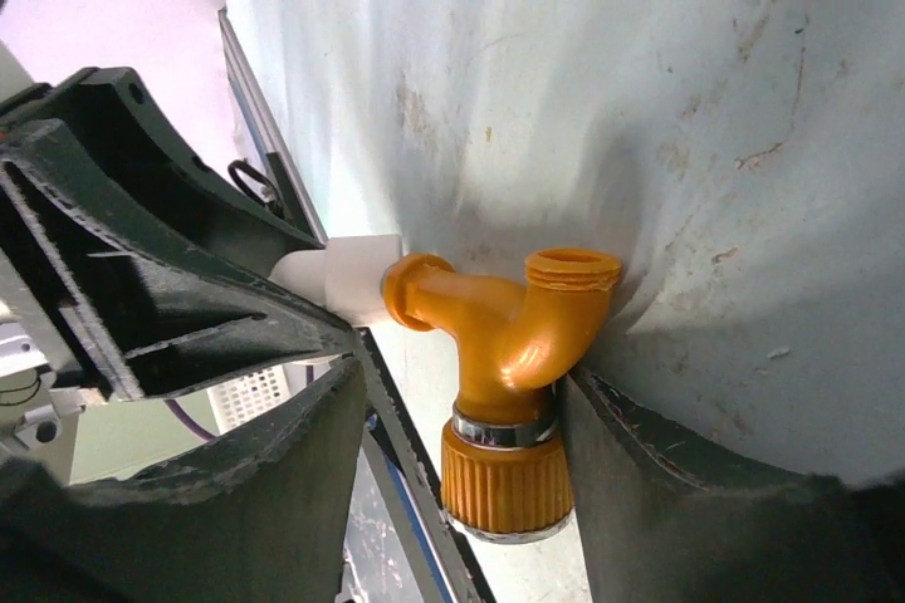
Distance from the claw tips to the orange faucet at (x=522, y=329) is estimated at 2.8 cm.
